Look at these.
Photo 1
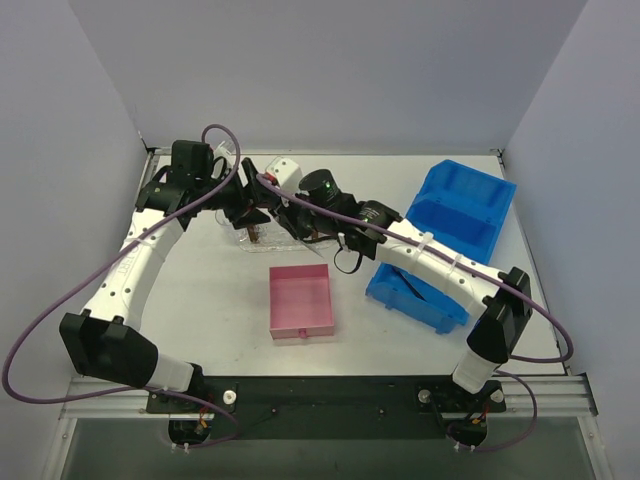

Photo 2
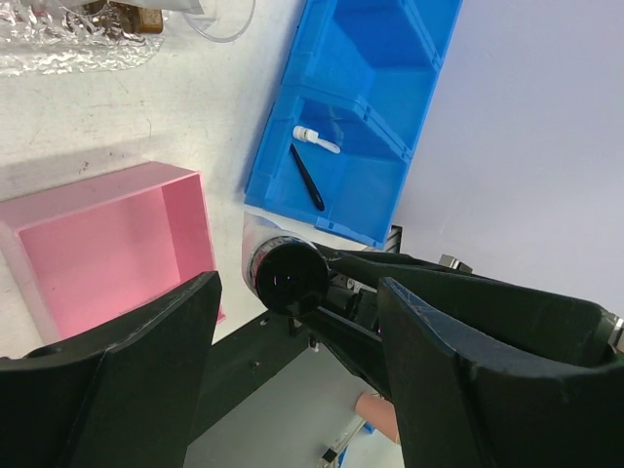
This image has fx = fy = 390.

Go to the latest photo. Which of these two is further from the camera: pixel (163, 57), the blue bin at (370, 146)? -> The blue bin at (370, 146)
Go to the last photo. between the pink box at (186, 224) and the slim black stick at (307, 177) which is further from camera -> The slim black stick
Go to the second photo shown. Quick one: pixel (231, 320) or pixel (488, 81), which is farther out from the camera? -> Pixel (488, 81)
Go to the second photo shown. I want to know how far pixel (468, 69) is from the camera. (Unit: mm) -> 724 millimeters
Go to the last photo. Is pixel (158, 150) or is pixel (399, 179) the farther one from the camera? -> Pixel (399, 179)
